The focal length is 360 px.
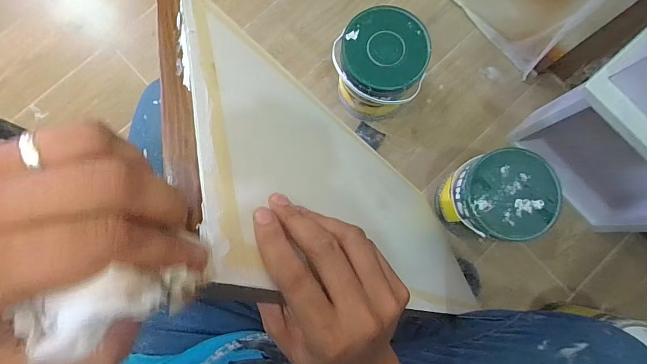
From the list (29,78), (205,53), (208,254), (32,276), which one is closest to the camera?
(32,276)

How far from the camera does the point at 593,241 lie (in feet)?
2.576

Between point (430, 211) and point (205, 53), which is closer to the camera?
point (205, 53)

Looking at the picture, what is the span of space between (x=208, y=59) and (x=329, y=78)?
0.644 m

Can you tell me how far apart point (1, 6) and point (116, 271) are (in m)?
1.200

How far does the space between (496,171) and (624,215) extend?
1.173ft

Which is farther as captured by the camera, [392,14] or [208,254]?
[392,14]

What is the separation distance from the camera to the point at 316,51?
89.5 centimetres

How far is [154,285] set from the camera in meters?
0.135

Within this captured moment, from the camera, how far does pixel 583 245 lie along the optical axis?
0.810 m

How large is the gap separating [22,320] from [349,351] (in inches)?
5.97

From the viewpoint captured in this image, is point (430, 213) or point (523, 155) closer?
point (523, 155)

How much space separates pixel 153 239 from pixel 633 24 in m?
0.851

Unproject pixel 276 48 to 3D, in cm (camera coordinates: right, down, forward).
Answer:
(-11.9, -33.6, 89.6)

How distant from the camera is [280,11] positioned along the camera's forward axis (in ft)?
2.990

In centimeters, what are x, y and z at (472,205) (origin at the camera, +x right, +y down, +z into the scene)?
(27.2, 4.2, 64.9)

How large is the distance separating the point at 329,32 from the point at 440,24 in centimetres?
27.6

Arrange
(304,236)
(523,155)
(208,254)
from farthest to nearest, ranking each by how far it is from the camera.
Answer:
1. (523,155)
2. (304,236)
3. (208,254)

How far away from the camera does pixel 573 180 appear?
867 millimetres

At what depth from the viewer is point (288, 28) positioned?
905mm

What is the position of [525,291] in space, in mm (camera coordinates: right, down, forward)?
(451, 245, 797)

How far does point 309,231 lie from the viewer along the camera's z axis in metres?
0.220

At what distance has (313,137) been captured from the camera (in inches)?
16.27
